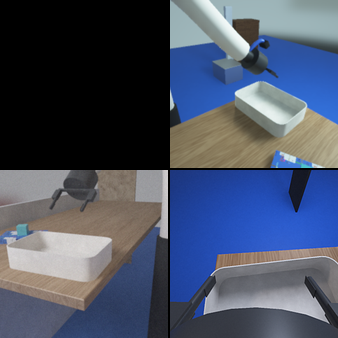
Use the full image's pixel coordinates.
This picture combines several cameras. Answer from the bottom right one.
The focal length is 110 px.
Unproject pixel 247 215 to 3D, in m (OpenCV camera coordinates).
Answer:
(-0.097, -0.613, 1.776)

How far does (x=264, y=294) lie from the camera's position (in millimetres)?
266

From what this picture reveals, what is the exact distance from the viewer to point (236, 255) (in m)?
0.33

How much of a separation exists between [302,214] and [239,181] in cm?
151.4

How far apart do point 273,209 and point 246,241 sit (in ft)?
2.54

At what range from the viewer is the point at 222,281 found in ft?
0.94

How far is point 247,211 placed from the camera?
5.988 feet

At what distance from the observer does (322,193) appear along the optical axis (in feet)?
6.50

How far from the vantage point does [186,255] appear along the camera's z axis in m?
1.46

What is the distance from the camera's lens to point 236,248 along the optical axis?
147.0cm

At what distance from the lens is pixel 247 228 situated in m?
1.63

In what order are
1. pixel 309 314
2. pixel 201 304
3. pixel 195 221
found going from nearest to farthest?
pixel 309 314
pixel 201 304
pixel 195 221

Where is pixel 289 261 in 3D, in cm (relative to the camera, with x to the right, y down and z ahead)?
(8.1, 1.7, 24.4)

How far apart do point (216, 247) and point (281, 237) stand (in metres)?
0.89

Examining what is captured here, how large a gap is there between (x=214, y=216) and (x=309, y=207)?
156.4cm

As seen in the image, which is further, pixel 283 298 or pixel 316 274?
pixel 316 274

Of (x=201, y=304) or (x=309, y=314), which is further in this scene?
(x=201, y=304)
